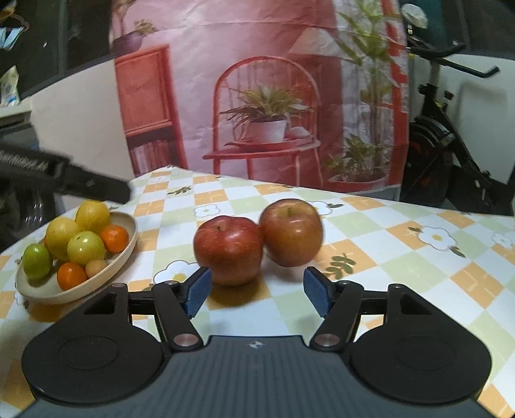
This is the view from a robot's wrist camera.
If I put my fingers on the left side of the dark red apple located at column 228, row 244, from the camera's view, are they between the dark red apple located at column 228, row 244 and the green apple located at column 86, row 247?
yes

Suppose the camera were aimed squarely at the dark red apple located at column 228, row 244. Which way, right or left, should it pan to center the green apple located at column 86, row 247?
left

